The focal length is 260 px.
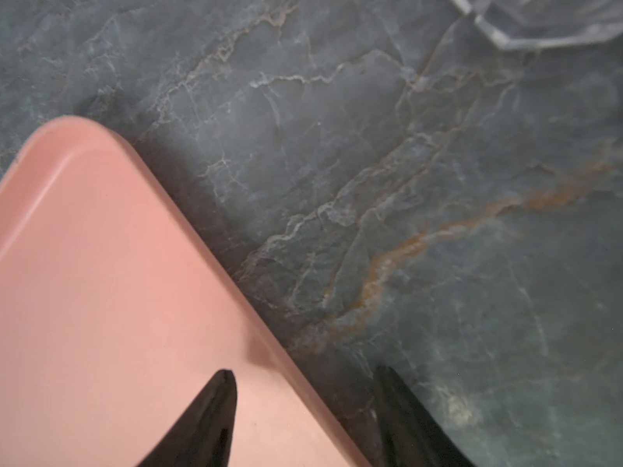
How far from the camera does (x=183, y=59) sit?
0.339 ft

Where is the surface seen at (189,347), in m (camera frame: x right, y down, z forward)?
(-0.047, 0.041, 0.100)

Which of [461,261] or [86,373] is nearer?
[461,261]

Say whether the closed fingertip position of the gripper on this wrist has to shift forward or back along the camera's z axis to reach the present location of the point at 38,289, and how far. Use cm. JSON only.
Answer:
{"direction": "forward", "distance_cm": 2.0}

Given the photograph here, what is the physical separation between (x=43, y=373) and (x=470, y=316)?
185 mm

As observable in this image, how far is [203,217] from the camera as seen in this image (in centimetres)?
10.8

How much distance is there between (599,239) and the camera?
82 mm

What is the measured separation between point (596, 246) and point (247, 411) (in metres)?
0.128

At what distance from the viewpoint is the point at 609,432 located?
85 millimetres

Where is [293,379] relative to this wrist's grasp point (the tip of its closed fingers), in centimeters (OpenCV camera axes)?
(-0.3, 0.2, 0.5)

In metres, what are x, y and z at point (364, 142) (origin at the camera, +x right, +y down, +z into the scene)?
(0.018, -0.030, 0.092)

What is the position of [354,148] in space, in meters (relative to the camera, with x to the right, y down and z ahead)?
(0.015, -0.028, 0.093)

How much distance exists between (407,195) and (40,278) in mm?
160

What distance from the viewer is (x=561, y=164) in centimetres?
8.2

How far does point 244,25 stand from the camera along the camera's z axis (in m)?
0.097

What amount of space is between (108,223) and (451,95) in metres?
0.134

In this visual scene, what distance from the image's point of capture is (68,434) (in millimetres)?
119

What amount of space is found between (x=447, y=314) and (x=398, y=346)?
2.0 cm

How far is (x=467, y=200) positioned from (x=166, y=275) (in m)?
0.111

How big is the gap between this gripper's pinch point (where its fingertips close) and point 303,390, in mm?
9

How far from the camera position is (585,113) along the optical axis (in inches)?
3.13

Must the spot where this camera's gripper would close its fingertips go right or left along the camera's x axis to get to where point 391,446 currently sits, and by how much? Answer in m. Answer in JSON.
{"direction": "right", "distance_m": 0.029}

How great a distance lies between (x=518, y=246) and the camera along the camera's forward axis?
8.6 centimetres

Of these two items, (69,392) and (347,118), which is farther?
(69,392)

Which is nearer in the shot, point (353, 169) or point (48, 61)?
point (353, 169)
